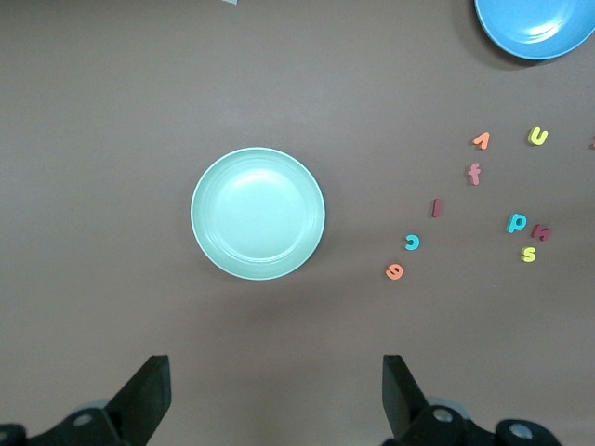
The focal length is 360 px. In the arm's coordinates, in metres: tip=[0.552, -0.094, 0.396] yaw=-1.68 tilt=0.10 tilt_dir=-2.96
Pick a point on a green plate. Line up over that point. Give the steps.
Green plate: at (257, 208)
Going straight down, the gripper lands at: (286, 221)
Error right in the picture ≈ -0.045 m
Error up in the picture ≈ 0.021 m
Picture right, in the arm's axes = (cos(yaw), sin(yaw)) = (cos(-1.68), sin(-1.68)) = (-0.109, -0.994)
Picture up, in the arm's axes = (-sin(yaw), cos(yaw)) = (0.994, -0.109)
Move = error right · picture right + error up · picture up = -0.045 · (-0.109, -0.994) + 0.021 · (0.994, -0.109) = (0.026, 0.042) m
New position = tip + move = (0.552, -0.094) + (0.026, 0.042) = (0.578, -0.052) m
Length of the move = √(0.026² + 0.042²) = 0.049 m
Already lined up (within 0.02 m)? 0.049 ≥ 0.02, so no
